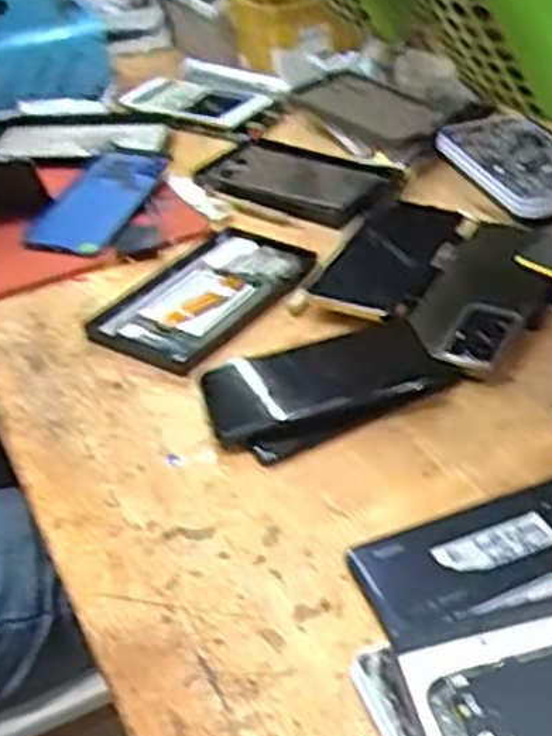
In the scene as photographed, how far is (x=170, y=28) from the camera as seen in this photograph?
1.164 meters

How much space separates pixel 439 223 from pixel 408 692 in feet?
1.520

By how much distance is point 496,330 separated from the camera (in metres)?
0.665

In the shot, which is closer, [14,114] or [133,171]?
[133,171]

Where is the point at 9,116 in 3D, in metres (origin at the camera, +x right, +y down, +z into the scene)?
(-0.266, -0.251, 1.020)

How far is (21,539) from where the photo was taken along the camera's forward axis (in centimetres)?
79.3

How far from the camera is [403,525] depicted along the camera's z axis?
546mm

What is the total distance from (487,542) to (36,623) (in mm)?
404

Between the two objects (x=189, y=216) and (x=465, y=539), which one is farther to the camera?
(x=189, y=216)

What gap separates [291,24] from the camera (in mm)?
1016

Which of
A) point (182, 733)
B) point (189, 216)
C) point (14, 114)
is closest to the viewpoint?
point (182, 733)

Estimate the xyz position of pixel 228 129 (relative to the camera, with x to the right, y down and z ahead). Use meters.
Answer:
(-0.046, -0.237, 0.986)

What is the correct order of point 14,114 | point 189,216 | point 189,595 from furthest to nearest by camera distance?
1. point 14,114
2. point 189,216
3. point 189,595

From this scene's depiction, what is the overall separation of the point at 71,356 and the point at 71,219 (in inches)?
6.99

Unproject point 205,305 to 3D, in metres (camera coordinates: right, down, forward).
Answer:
(-0.052, -0.046, 0.734)

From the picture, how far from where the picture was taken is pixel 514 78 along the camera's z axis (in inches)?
14.81

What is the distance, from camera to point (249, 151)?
3.117 ft

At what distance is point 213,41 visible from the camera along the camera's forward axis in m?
1.135

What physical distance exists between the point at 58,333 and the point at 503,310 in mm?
330

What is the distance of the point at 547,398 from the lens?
24.63 inches

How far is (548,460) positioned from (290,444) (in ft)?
0.542

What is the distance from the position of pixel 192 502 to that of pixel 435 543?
153mm

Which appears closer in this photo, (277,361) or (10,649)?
(277,361)
